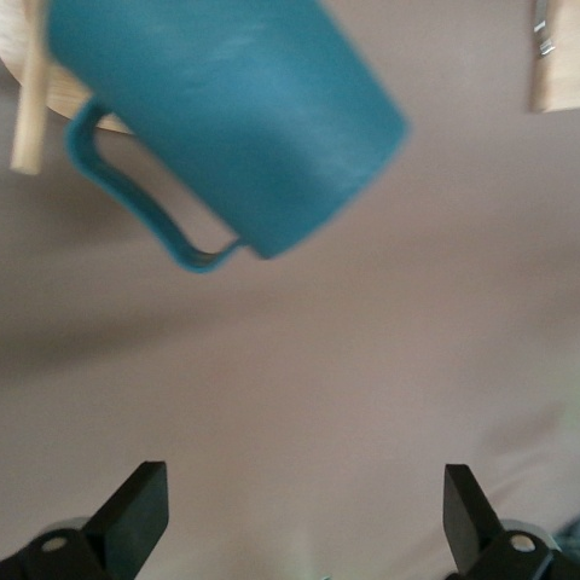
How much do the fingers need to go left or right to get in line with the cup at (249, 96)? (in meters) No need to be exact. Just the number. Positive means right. -0.02
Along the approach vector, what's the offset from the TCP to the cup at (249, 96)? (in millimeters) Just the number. 20
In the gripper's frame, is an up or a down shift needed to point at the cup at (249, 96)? up
